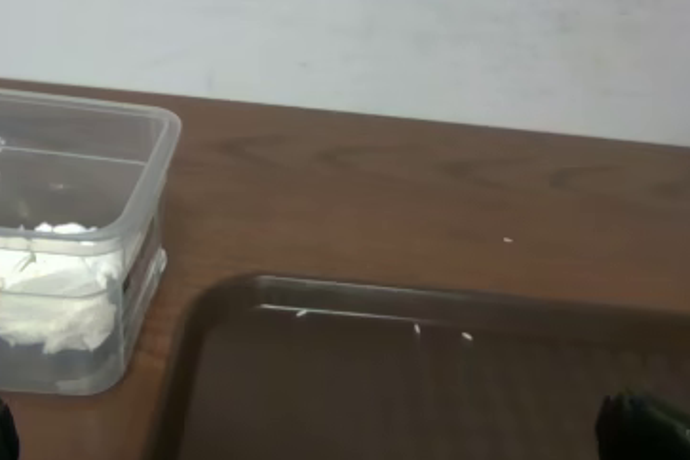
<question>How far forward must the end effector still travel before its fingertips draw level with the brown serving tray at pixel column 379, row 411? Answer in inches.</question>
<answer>6.2 inches</answer>
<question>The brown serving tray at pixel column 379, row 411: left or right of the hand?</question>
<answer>right</answer>
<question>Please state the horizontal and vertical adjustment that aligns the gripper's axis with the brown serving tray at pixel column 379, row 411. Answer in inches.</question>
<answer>right: 1.3 inches, then down: 6.0 inches</answer>
